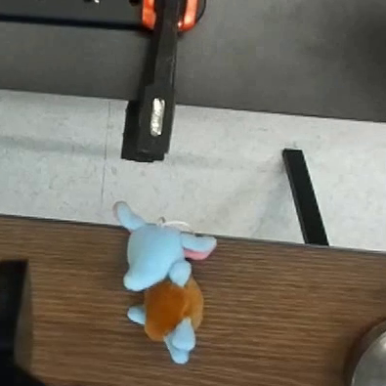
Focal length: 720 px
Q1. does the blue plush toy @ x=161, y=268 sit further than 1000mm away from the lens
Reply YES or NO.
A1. NO.

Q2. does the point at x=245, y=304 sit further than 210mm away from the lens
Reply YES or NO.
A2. YES.

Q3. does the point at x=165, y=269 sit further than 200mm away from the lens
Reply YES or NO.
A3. YES.

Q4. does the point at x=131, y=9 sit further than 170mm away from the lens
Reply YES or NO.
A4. YES.

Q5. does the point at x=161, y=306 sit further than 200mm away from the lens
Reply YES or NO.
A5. YES.

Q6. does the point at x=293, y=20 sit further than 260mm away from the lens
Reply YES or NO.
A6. YES.

